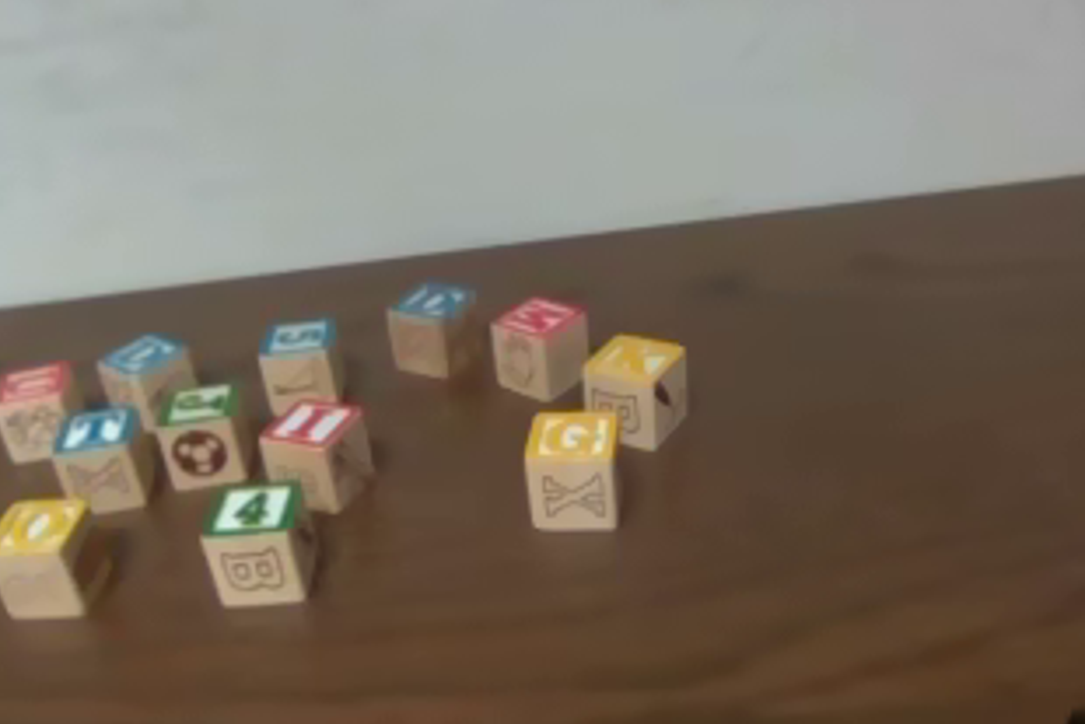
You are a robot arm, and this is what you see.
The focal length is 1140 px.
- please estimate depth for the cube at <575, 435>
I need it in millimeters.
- 394 mm
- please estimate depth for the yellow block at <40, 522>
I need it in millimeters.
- 395 mm
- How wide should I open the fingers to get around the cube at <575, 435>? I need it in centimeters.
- 3.0 cm
